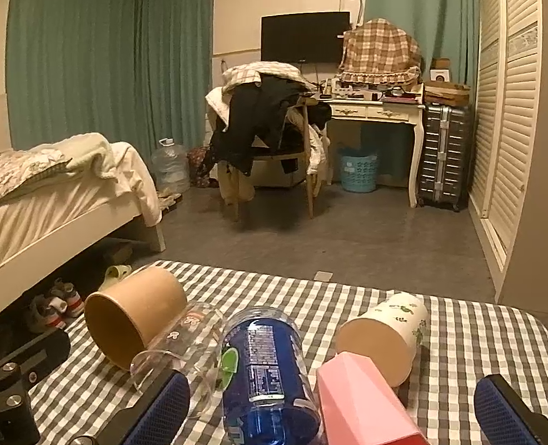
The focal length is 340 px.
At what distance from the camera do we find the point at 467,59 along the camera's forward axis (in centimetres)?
209.4

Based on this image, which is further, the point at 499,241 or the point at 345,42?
the point at 345,42

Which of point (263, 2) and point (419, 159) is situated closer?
point (419, 159)

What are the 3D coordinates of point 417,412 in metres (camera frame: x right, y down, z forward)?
(0.118, 0.160, 0.239)

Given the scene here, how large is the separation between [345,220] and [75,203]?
150.0 centimetres

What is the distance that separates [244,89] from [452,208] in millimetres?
1598

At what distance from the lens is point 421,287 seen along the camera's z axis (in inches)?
52.54

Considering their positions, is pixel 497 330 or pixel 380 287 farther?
pixel 380 287

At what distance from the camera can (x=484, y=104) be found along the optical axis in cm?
188.4

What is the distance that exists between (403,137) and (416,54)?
2.224ft

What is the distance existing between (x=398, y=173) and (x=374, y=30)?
46.01 inches

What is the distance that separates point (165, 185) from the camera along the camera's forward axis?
279.3 centimetres

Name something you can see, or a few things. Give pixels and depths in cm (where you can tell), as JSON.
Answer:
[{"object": "clear glass cup", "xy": [181, 346]}, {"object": "blue printed glass cup", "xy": [267, 382]}, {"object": "white leaf-print paper cup", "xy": [383, 335], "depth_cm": 25.5}, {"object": "pink faceted cup", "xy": [366, 427], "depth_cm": 17.6}, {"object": "brown paper cup", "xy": [133, 313], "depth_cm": 28.9}]

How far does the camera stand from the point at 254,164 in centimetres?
258.5

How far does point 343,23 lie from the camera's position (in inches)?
93.16

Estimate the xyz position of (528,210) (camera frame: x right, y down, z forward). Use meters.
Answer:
(0.878, -0.074, 0.961)

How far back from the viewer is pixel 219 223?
215.1cm

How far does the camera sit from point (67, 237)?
48.38 inches
